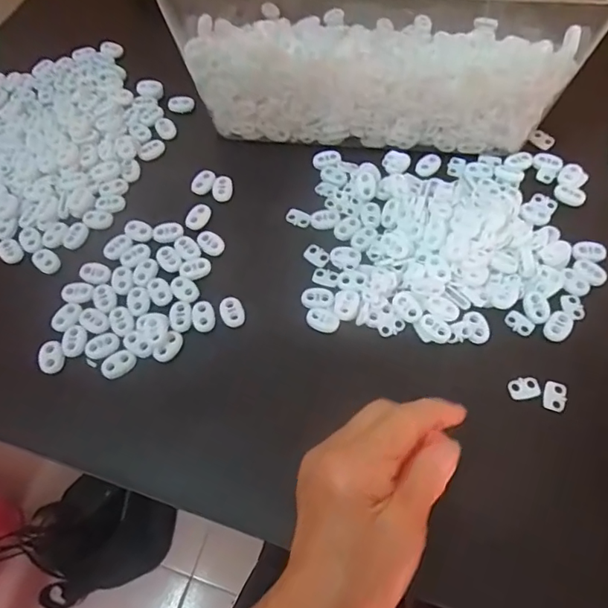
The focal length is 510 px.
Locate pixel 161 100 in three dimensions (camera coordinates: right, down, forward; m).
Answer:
(-0.125, -0.179, 0.450)

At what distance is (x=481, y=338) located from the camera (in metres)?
0.337

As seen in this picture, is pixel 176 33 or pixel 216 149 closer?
pixel 176 33

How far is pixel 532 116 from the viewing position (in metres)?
0.376

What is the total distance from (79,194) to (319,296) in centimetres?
20.8

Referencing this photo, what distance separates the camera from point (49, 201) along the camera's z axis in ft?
1.294

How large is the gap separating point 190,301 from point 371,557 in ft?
0.681

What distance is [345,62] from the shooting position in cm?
36.1

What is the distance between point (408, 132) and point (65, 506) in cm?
96.6

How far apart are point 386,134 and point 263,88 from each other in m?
0.103

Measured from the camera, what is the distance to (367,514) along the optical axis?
218mm

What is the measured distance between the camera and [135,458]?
1.062ft

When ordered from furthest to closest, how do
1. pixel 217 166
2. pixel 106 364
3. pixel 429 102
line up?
pixel 217 166 → pixel 429 102 → pixel 106 364

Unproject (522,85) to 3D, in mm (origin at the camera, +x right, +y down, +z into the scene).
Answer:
(149, -149, 349)

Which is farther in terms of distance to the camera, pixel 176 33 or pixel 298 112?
pixel 298 112

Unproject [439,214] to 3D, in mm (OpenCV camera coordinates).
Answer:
(97, -64, 366)

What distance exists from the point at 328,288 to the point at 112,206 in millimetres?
184

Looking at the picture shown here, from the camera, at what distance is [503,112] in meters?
0.370

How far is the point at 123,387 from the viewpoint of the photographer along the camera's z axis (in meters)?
0.337

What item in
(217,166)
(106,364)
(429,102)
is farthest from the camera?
(217,166)

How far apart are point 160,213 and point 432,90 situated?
21.9 cm

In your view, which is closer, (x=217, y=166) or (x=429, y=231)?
(x=429, y=231)

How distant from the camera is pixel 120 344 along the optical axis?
343mm
